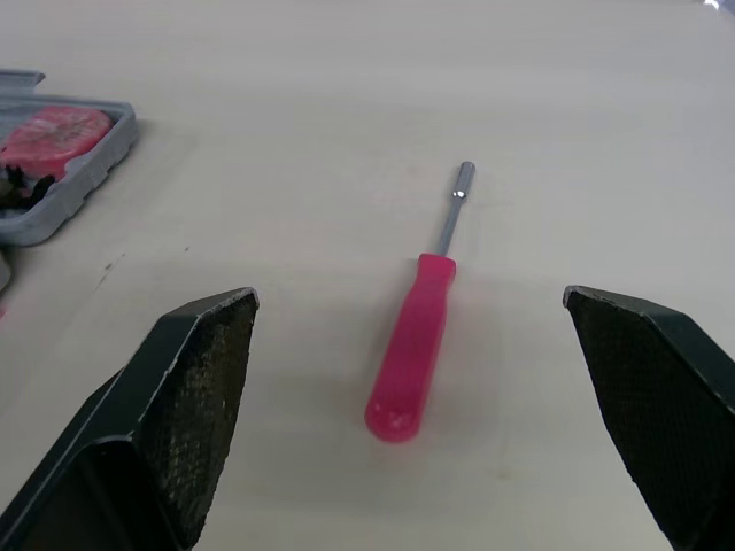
true distance the spot at pixel 95,192 to the spot at pixel 332,303 (millimetres): 160
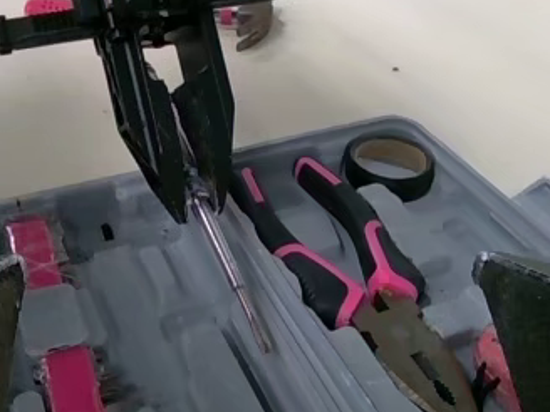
true distance the spot at pixel 311,324 to the spot at pixel 418,171 (millimetres): 112
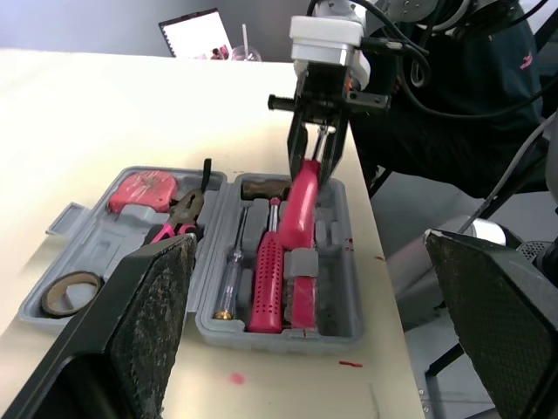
true distance the spot at pixel 330,85 to the spot at pixel 330,214 (millimetres): 120
